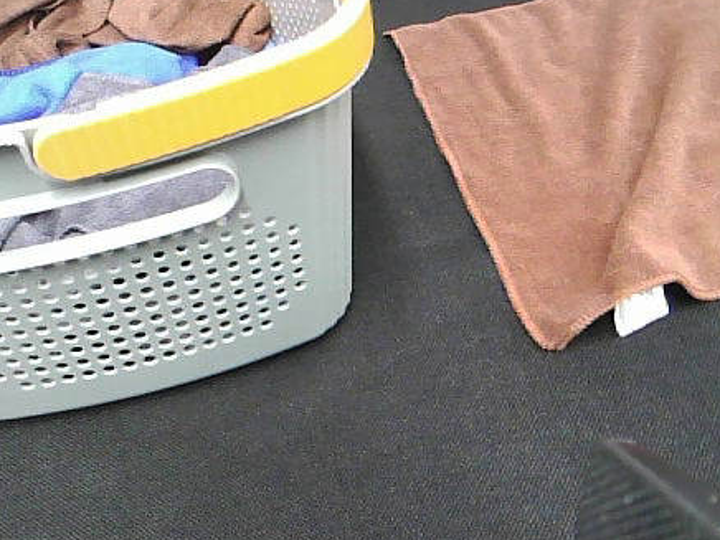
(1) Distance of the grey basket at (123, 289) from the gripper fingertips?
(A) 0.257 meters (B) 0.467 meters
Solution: A
